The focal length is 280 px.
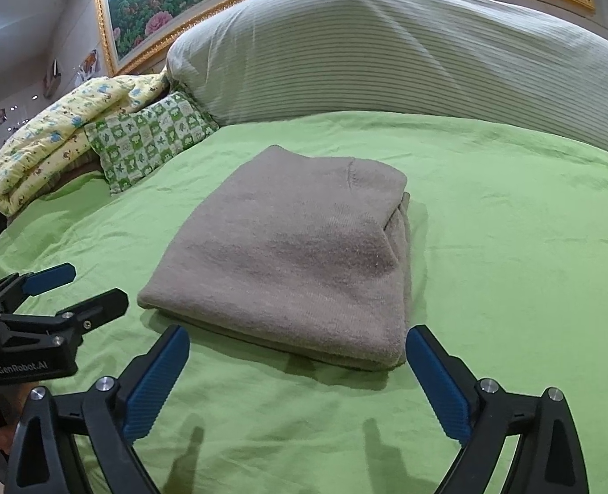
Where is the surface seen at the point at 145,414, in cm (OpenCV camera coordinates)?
(-5.1, 5.4, 6.6)

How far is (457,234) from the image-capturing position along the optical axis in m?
0.26

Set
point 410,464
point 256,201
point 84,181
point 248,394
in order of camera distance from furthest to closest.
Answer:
point 84,181, point 256,201, point 248,394, point 410,464

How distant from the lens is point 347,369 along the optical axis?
0.18m

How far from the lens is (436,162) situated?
1.225 feet

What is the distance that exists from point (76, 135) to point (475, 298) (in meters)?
0.84

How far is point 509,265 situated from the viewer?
20.6 cm

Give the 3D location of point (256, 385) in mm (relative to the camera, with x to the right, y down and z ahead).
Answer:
(-33, 98, 176)

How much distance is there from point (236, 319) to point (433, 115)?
50.8 cm

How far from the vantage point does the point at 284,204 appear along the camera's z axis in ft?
0.90

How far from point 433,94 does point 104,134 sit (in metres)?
0.77

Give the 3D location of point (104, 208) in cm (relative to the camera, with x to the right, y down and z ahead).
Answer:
(-44.0, -8.8, 48.9)

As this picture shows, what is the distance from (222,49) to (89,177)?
47.7 centimetres

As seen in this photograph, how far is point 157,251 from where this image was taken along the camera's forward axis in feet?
1.10

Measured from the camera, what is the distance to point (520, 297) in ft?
0.59

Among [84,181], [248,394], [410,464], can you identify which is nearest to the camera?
[410,464]

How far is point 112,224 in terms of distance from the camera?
420 millimetres

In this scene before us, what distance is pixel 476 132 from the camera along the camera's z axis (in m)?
0.40

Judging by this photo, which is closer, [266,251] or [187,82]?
[266,251]

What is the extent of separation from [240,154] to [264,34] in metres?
0.29

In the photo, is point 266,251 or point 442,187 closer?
point 266,251

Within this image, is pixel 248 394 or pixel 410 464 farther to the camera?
pixel 248 394

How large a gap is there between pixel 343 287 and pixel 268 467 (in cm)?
13.5
